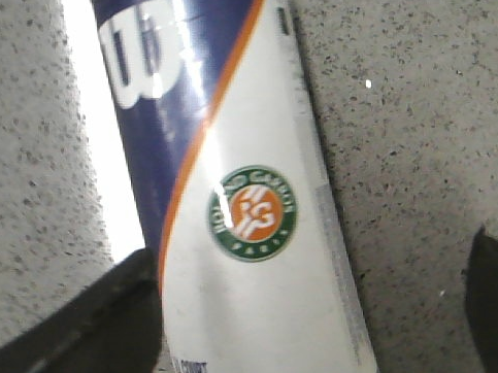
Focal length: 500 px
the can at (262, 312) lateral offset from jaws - Left 15 mm.
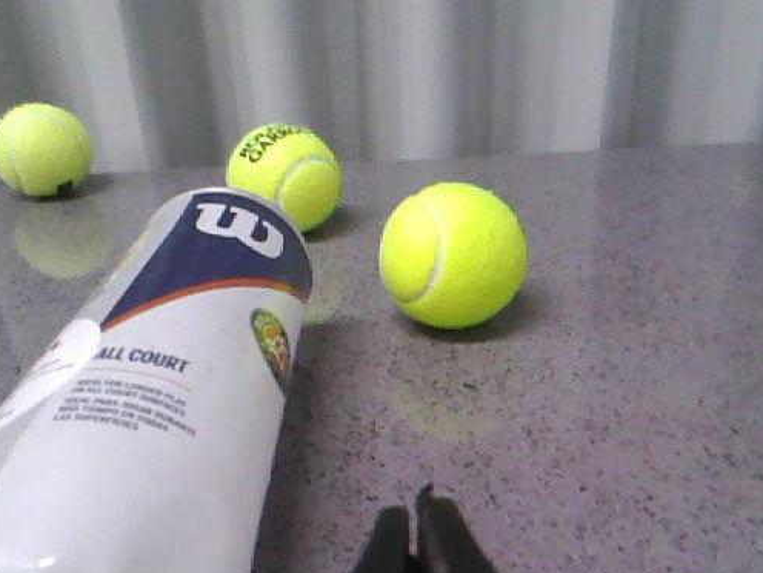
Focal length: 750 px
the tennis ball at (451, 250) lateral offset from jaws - Right 17 mm.
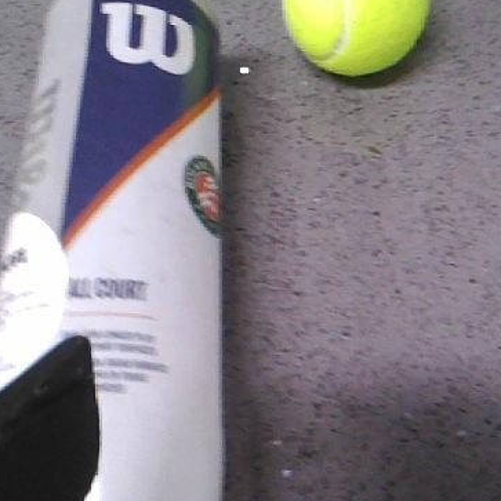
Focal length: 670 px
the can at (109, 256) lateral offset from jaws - Left 60 mm.
